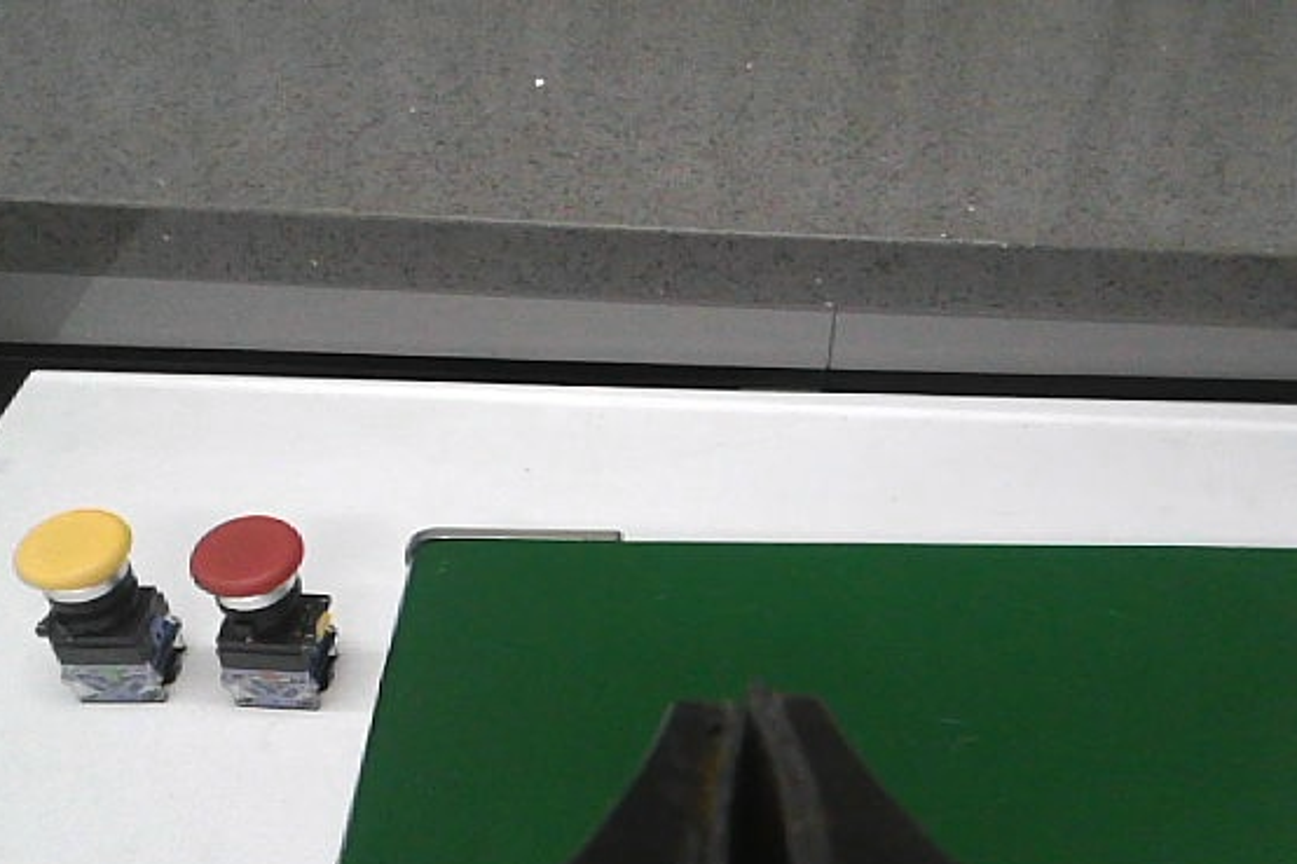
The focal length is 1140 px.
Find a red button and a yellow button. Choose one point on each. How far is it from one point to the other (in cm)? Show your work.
Red button: at (249, 556), depth ~ 41.3 cm
Yellow button: at (76, 549), depth ~ 41.1 cm
Gap across the image ~ 6.0 cm
Depth gap = 41.3 - 41.1 = 0.2 cm
Straight-line distance = sqrt(gap across the image**2 + depth gap**2) = sqrt(6.0**2 + 0.2**2) = 6.0 cm
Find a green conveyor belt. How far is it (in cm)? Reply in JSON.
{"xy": [1127, 727], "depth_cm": 38.4}
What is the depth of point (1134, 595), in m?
0.43
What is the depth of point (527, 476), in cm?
55.7
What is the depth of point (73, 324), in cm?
58.8
